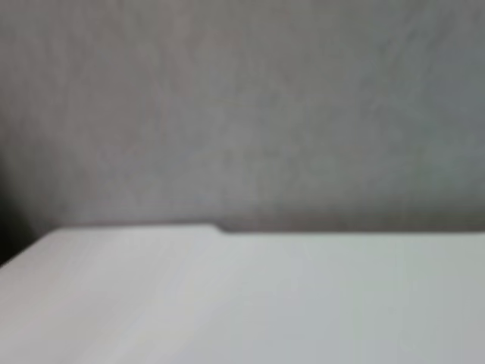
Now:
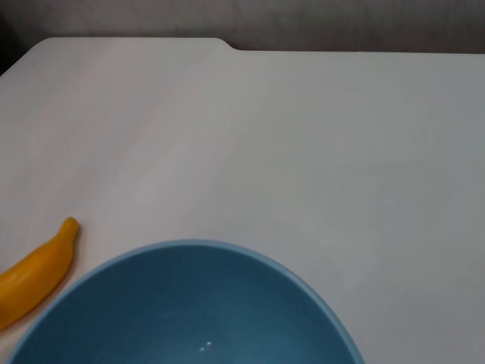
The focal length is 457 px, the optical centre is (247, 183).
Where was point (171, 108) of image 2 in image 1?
[164, 286]
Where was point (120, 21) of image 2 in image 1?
[127, 215]
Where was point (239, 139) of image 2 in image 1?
[223, 313]
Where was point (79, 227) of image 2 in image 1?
out of view
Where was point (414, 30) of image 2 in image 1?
[374, 223]
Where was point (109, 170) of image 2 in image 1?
[98, 344]
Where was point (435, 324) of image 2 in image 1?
out of view
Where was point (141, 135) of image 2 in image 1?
[133, 311]
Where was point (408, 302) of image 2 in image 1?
out of view
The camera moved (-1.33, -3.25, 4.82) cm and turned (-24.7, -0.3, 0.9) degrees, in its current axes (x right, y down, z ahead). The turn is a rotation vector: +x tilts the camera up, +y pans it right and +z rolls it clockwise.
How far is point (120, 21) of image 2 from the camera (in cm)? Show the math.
Match in image 1: (127, 215)
Lens distortion: small
Without the rotation = (127, 215) rotated by (24.7, 0.3, -0.9) degrees = (121, 13)
Parallax in y = 13 − 21 = -8 px, too small to triangulate
Estimated depth ≈ 62.5 cm
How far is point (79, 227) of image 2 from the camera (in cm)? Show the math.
Match in image 1: out of view, so can't triangulate
Estimated depth ≈ 40.0 cm
